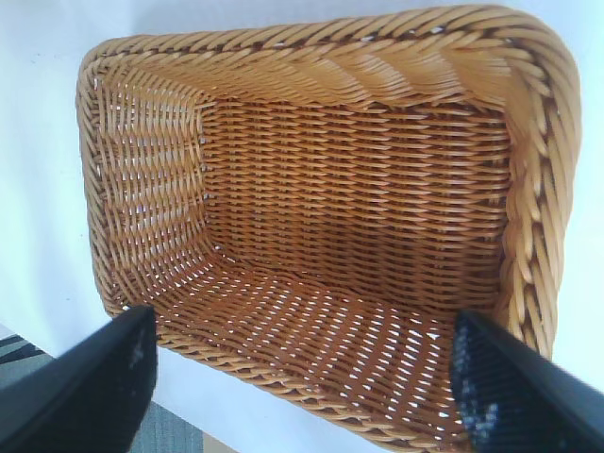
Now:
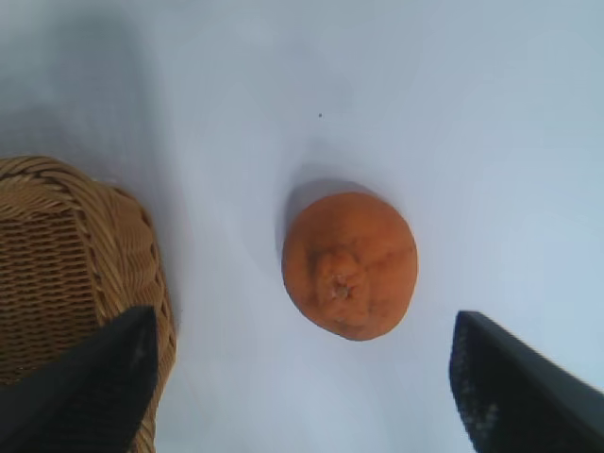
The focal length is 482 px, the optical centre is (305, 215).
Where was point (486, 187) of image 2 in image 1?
out of view
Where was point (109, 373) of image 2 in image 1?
on the gripper
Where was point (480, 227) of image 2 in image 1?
out of view
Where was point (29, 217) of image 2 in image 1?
[364, 107]
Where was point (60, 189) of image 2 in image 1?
[526, 58]
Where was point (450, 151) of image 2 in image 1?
out of view
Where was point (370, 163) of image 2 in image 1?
out of view
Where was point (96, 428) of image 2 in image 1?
on the gripper
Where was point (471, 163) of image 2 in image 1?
out of view
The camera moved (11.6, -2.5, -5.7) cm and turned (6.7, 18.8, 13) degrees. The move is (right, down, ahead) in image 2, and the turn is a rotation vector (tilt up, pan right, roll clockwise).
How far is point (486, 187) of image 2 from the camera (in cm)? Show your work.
In image 1: out of view, so can't triangulate
Depth: about 28.1 cm
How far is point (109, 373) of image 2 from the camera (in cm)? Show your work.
In image 1: it moves with the camera, so can't triangulate
Depth: about 9.5 cm
